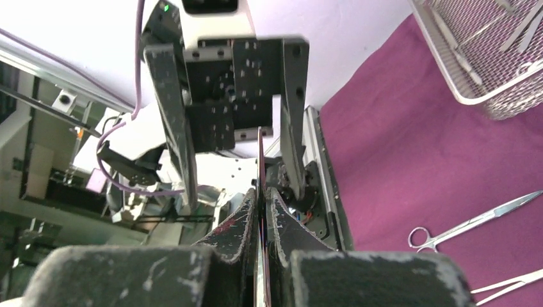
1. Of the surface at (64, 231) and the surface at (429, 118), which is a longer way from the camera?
the surface at (64, 231)
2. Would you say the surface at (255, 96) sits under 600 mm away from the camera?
yes
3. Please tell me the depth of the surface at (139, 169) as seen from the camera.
505 mm
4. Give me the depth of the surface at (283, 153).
235 mm
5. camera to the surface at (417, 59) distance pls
512 mm
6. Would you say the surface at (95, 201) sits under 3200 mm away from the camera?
no
